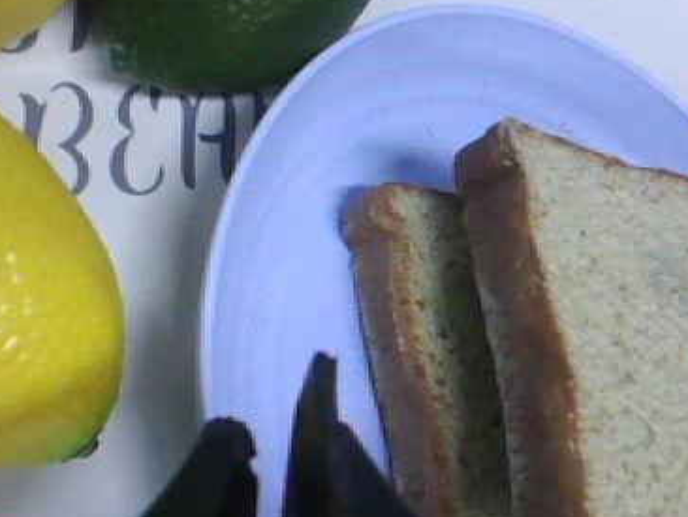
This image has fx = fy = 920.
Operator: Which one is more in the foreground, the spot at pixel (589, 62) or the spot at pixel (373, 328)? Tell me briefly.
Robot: The spot at pixel (373, 328) is closest.
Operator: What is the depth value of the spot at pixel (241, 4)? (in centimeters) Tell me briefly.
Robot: I'd estimate 19.8 centimeters.
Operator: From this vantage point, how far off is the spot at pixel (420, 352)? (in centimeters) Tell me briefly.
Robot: Roughly 21.4 centimeters.
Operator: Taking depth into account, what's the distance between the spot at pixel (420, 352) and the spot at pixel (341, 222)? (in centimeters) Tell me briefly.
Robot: Roughly 5.0 centimeters.
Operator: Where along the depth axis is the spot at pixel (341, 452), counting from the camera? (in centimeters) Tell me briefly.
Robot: 10.6 centimeters from the camera.
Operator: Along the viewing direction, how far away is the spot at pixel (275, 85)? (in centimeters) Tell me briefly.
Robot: Approximately 22.7 centimeters.
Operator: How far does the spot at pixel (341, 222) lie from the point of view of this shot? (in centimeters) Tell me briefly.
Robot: 24.8 centimeters.
